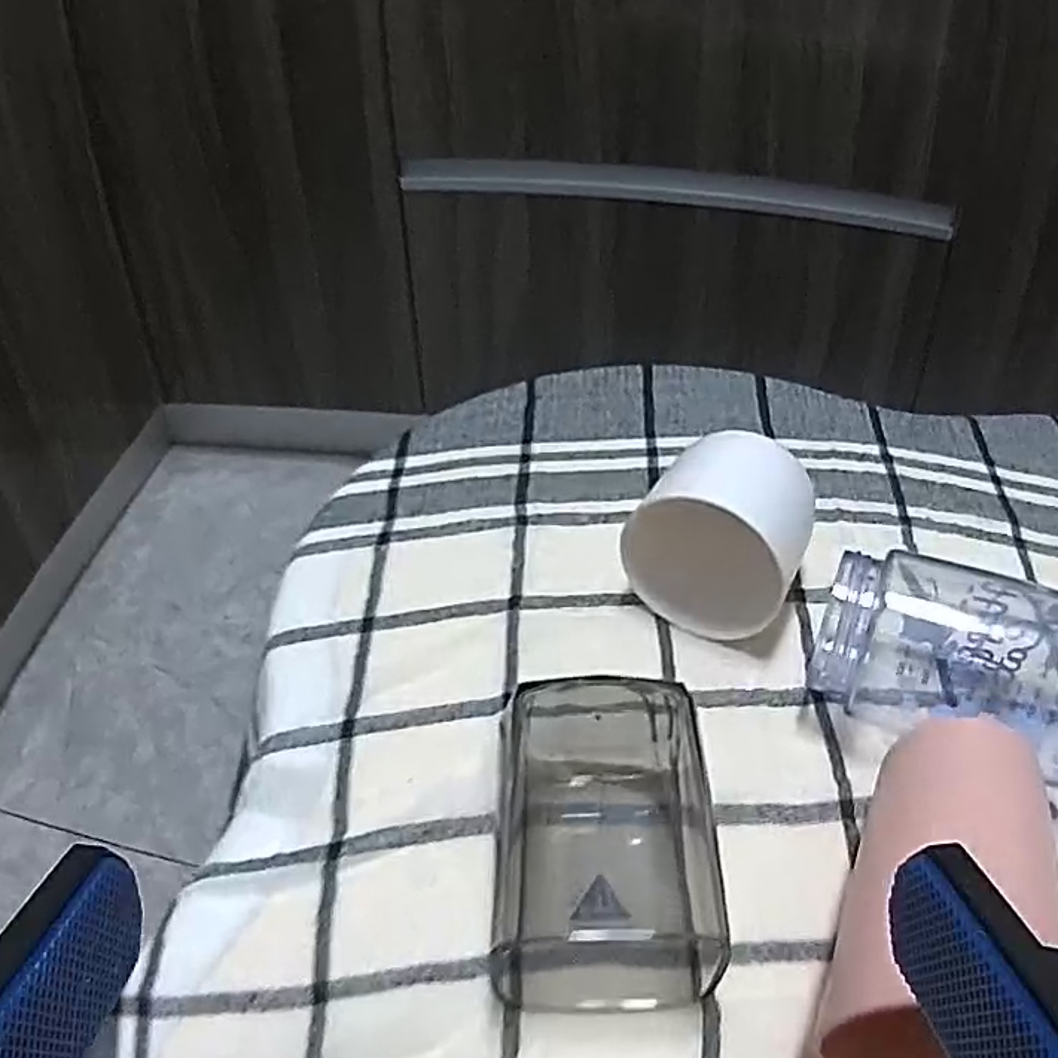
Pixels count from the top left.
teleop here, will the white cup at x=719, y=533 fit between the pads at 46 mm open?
no
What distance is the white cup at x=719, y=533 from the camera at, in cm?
33.9 cm
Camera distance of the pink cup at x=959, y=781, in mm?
252 mm
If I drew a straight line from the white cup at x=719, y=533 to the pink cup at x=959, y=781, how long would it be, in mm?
132 mm
